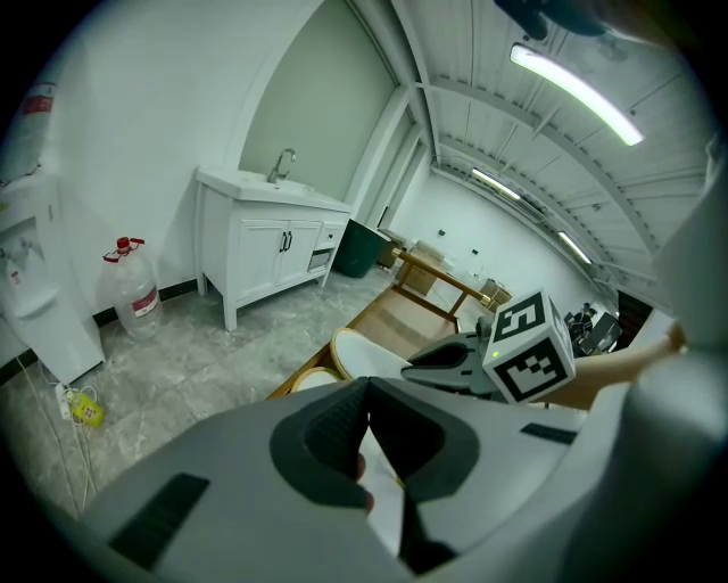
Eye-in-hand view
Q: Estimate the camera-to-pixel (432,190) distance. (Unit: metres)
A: 4.09 m
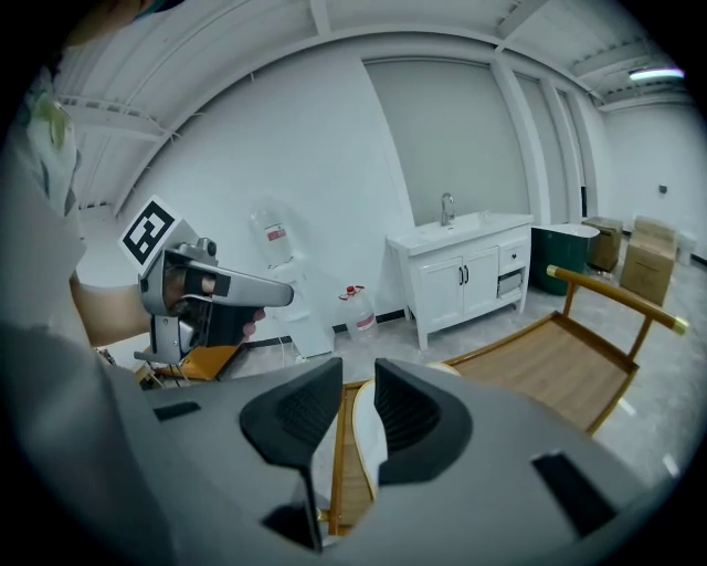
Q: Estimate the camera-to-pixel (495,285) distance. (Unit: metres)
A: 0.98 m
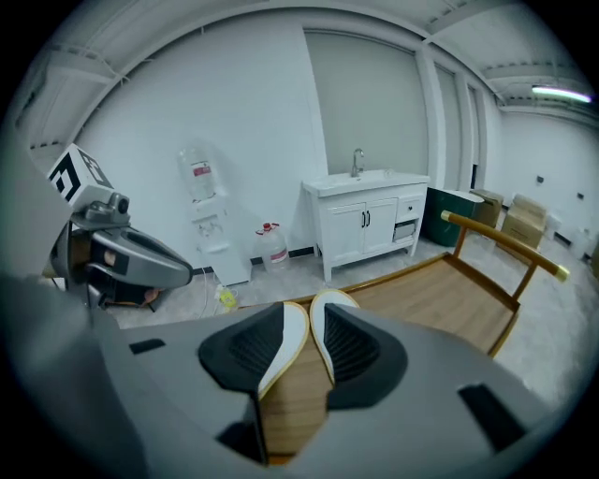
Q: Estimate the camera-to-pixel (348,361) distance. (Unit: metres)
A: 0.07 m
